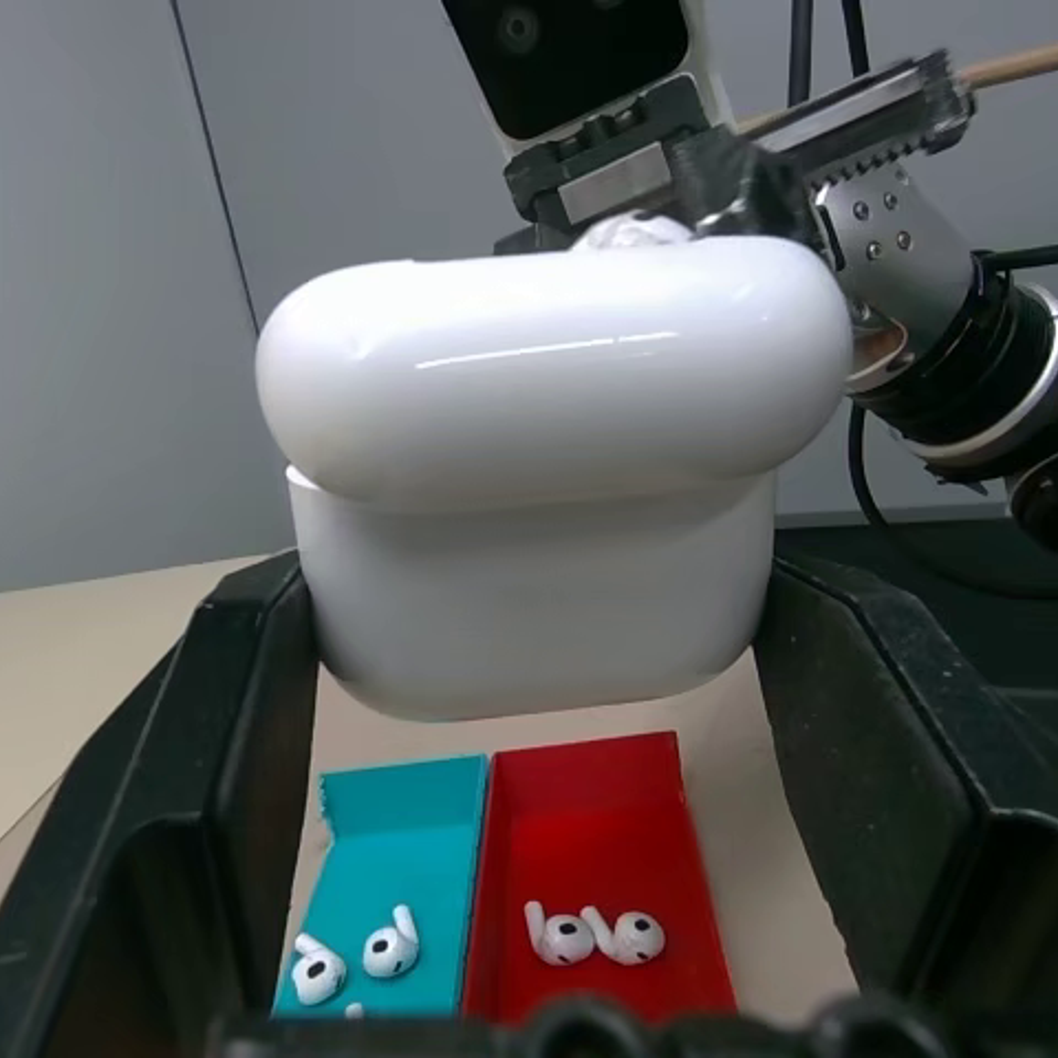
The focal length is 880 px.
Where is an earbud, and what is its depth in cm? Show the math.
Location: (560, 937)
Edge pixels: (530, 933), (589, 933)
Size in the image = 589 - 530 = 59 px
True size ≈ 1.9 cm
Depth = focal length * true size / size in the image = 880 * 1.9 / 59 = 28.3 cm
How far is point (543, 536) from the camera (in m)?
0.085
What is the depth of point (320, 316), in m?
0.070
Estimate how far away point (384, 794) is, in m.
0.345
